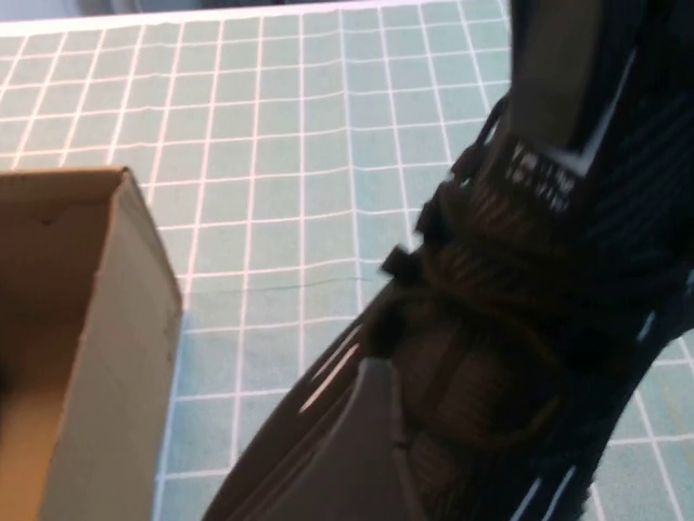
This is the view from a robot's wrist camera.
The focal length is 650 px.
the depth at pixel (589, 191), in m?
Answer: 0.148 m
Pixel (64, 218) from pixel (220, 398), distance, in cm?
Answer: 13.6 cm
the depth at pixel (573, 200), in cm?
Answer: 15.0 cm
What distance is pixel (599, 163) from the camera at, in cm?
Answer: 14.5 cm
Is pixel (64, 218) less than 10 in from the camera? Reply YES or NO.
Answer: NO
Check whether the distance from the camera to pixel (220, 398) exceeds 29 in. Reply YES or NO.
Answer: NO
